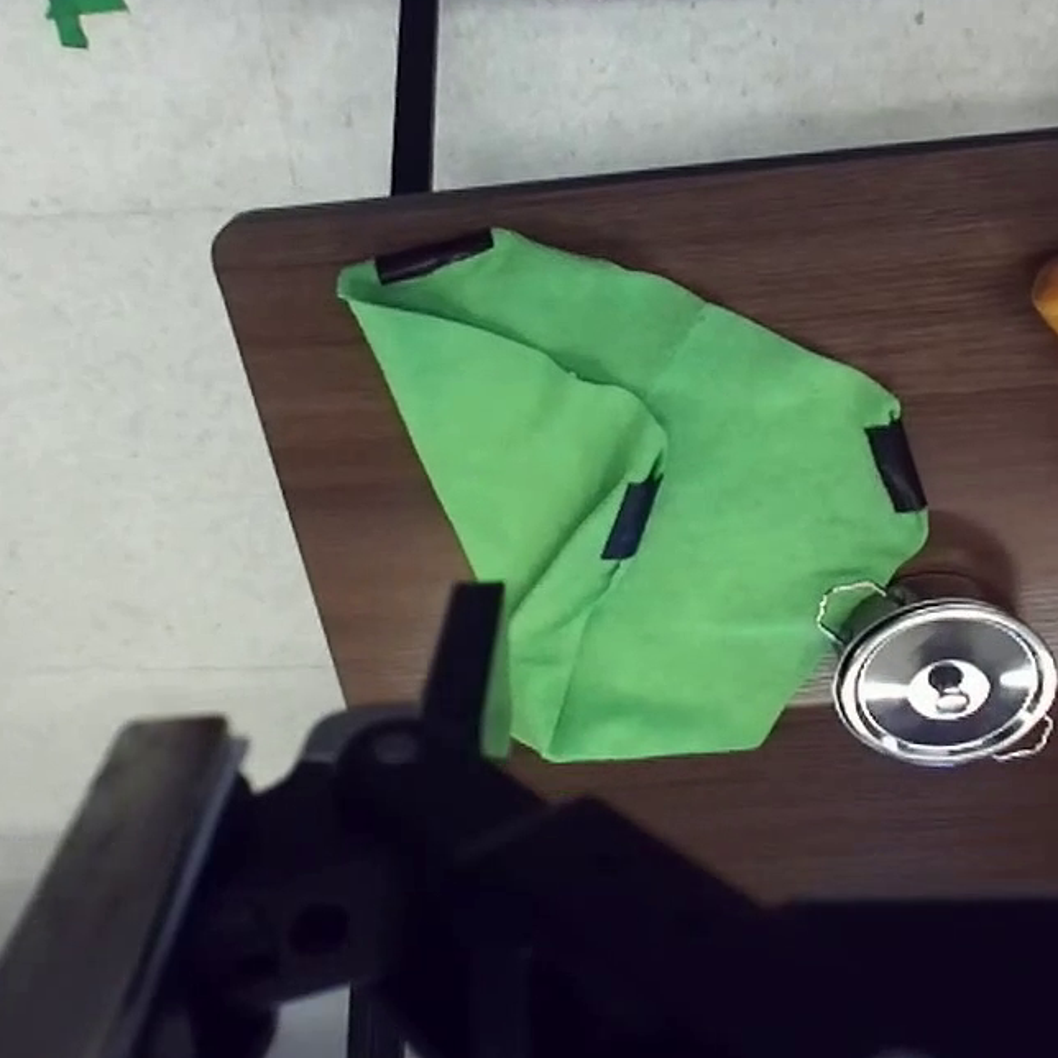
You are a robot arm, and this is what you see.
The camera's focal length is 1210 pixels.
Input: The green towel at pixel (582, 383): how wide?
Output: 200 mm.
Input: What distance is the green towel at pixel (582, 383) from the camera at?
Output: 514 mm.
